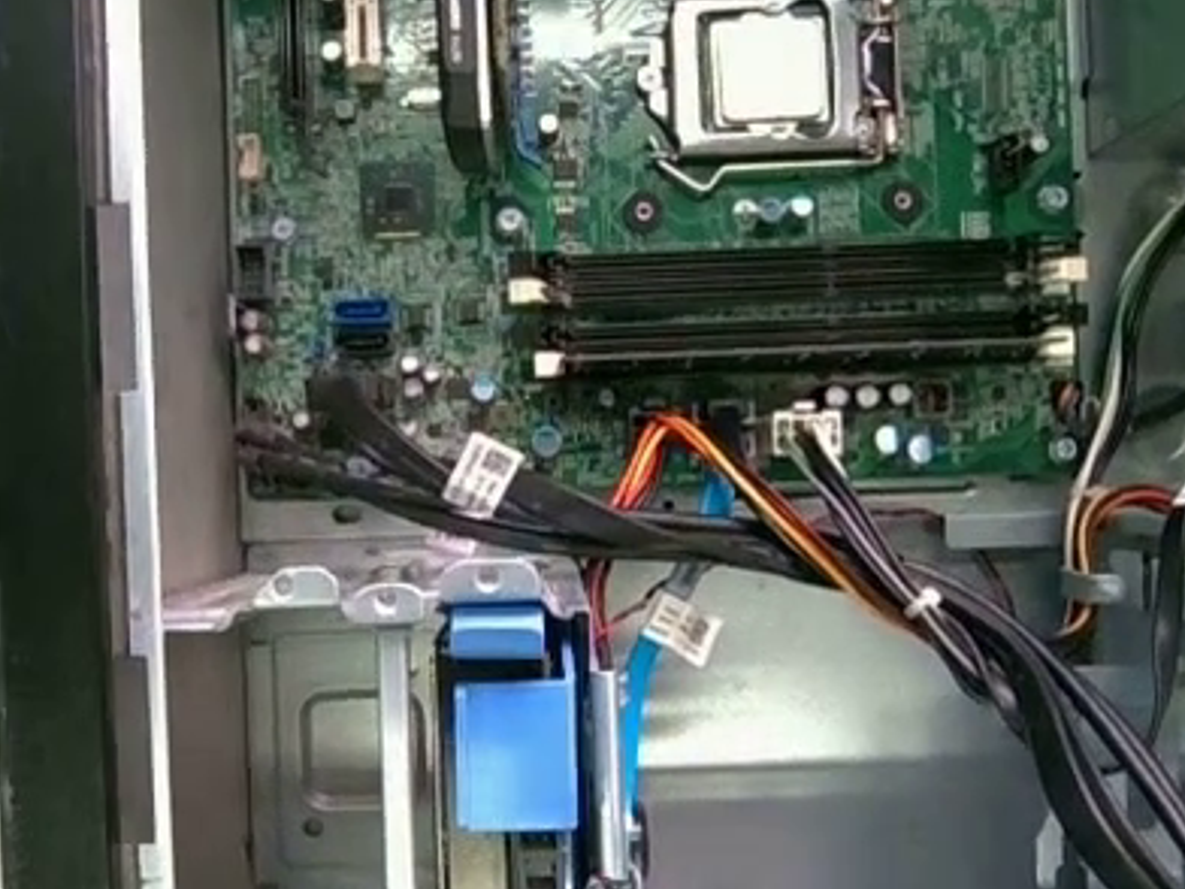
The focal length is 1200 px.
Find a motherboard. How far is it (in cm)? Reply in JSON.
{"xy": [651, 77], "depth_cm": 34.4}
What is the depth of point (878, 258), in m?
0.339
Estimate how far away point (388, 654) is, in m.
0.211
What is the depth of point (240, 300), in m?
0.342
